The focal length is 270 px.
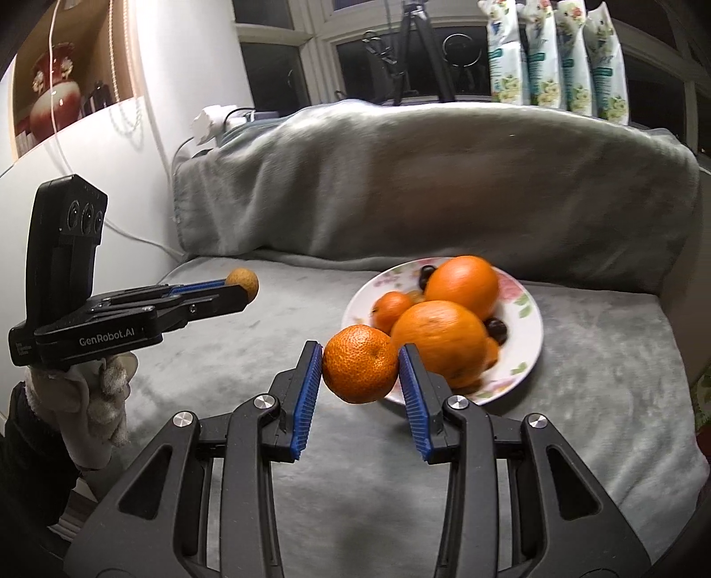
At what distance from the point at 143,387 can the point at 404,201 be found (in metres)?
0.388

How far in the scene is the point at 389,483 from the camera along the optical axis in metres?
0.147

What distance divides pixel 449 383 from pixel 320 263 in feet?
0.892

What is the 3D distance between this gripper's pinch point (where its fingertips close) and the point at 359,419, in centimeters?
9.7

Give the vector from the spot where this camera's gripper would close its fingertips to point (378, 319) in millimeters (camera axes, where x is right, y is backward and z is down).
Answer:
(17, -108, -3)

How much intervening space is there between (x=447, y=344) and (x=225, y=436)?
0.432 ft

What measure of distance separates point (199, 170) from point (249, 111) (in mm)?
133

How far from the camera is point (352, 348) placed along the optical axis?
0.115 meters

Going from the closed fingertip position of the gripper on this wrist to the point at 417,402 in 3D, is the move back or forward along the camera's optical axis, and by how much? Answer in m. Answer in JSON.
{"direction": "back", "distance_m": 0.046}

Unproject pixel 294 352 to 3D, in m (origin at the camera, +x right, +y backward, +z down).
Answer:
(-0.064, -0.267, 0.073)

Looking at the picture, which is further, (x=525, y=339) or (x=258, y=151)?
(x=258, y=151)

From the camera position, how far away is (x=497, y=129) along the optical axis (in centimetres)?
20.6

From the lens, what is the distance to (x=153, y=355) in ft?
0.955

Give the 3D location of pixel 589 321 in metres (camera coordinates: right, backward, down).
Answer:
(0.241, -0.205, 0.042)

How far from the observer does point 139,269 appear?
1.370 feet

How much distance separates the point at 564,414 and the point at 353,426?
0.558 feet

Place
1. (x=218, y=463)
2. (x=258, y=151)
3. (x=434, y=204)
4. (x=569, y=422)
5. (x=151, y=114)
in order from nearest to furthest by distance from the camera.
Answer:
(x=569, y=422) → (x=218, y=463) → (x=434, y=204) → (x=258, y=151) → (x=151, y=114)

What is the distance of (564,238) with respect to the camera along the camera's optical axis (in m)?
0.233

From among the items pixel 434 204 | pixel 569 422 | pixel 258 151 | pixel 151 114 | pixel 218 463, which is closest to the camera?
pixel 569 422

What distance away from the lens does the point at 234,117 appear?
13.82 inches

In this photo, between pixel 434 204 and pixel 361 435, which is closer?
pixel 361 435

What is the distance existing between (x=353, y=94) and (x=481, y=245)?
3.238ft

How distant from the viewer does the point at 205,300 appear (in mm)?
145

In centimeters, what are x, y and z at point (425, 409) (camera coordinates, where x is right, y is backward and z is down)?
(2.2, -7.8, 4.1)

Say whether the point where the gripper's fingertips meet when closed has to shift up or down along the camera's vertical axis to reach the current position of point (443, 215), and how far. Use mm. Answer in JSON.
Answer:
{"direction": "up", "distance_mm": 108}

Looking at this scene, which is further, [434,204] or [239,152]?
[239,152]

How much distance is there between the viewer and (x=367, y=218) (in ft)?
1.048
